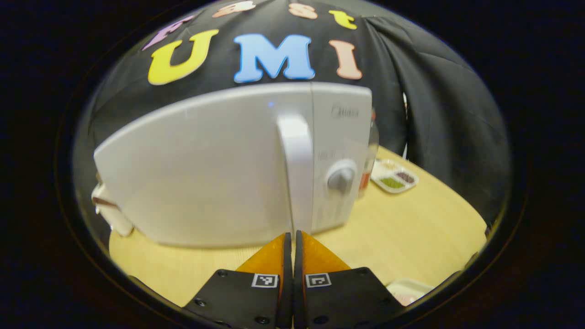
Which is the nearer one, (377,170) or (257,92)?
(257,92)

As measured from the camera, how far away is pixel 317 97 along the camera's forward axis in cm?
12.1

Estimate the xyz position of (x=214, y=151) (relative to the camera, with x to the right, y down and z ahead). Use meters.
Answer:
(-0.067, -0.015, 0.113)

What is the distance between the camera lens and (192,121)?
0.097 meters

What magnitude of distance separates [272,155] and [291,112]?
0.157 ft

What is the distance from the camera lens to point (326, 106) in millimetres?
128

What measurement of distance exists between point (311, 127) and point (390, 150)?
934mm

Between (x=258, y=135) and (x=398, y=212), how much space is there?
1.172 ft

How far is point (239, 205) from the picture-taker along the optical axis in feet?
0.485

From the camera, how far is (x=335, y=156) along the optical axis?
0.524 feet

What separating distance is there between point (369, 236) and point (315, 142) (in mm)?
238

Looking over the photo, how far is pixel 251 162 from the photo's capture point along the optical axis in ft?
0.420

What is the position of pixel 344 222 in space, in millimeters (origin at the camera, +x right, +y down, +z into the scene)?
(96, 116, 241)

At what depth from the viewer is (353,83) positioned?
62.6 cm

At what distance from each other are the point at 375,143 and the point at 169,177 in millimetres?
336

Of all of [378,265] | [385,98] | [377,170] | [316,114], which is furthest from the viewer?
[385,98]

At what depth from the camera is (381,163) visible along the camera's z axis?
0.454 m

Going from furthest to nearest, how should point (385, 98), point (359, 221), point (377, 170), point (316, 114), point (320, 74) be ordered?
point (385, 98) → point (320, 74) → point (377, 170) → point (359, 221) → point (316, 114)

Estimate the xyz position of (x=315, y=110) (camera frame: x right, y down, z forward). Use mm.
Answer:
(22, -61, 127)

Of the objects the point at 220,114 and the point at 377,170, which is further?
the point at 377,170

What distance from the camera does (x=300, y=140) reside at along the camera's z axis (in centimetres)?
10.9

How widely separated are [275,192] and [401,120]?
1007mm

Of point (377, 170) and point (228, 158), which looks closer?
point (228, 158)
